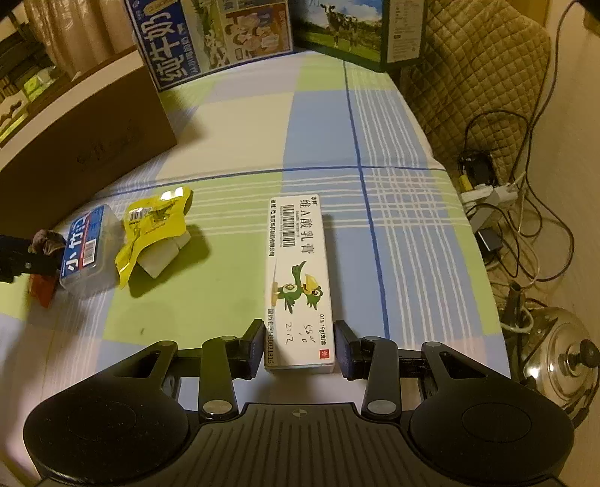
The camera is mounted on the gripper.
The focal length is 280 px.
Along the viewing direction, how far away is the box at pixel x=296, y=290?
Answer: 14.6 cm.
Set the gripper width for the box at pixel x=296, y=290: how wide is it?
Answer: 3.3 cm.
